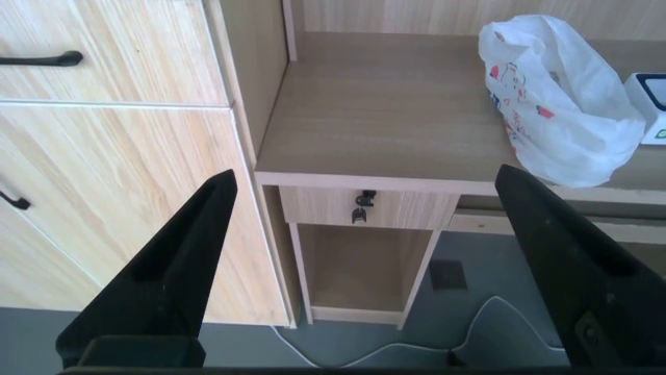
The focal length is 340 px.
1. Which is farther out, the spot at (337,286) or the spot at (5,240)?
spot at (337,286)
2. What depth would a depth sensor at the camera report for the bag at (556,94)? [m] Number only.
0.457
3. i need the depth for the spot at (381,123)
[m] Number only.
0.578
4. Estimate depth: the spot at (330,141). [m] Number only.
0.549
